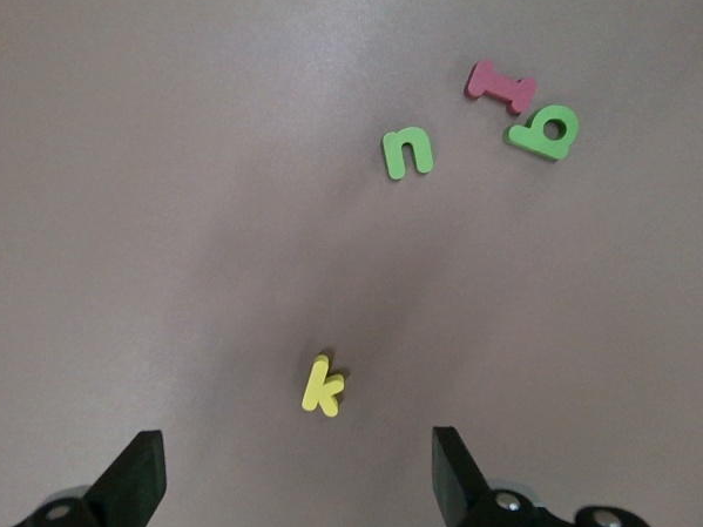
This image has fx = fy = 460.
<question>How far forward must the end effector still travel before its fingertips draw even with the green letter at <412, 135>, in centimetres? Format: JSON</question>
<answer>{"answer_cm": 7.8}</answer>
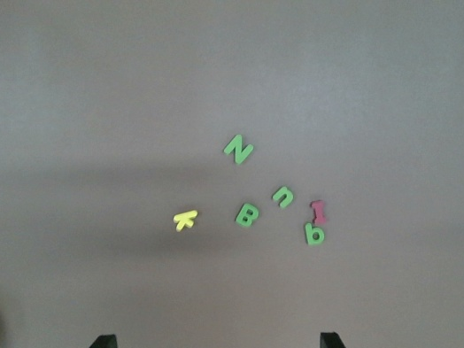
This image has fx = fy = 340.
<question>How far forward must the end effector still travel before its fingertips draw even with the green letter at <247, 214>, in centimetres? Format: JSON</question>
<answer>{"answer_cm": 33.0}</answer>
